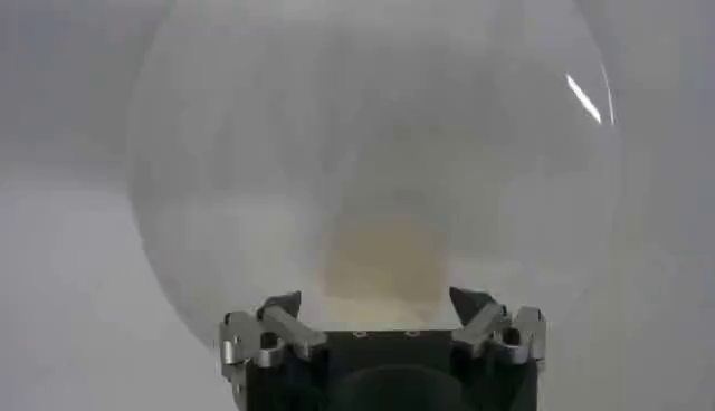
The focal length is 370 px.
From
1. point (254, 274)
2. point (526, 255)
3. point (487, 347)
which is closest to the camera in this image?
point (487, 347)

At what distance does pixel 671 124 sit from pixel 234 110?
317 mm

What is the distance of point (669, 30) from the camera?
0.262 m

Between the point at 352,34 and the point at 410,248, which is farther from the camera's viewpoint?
the point at 410,248

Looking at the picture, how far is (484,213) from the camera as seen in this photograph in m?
0.253

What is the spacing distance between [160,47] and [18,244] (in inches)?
5.79

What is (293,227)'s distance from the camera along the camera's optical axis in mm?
234

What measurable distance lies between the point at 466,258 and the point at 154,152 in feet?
0.686

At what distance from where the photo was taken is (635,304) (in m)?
0.290

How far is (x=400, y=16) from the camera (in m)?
0.224

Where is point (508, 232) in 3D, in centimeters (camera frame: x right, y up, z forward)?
(10.5, -1.6, 25.7)

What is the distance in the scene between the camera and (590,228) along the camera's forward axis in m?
0.258

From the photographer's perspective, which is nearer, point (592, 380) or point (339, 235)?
point (339, 235)

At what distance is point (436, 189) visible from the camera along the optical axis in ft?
0.807

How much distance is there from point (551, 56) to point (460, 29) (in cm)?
6.1

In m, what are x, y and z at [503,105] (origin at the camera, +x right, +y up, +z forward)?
(0.096, 0.070, 0.243)

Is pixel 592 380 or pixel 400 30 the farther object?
pixel 592 380

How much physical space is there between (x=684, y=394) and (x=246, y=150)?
16.27 inches

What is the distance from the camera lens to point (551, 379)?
28.6cm

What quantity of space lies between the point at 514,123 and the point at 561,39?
0.057 m

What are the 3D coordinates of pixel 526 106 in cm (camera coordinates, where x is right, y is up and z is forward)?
(11.2, 7.0, 24.3)

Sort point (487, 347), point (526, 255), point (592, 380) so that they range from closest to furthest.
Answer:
point (487, 347) → point (526, 255) → point (592, 380)

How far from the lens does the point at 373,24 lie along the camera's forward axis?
0.731ft
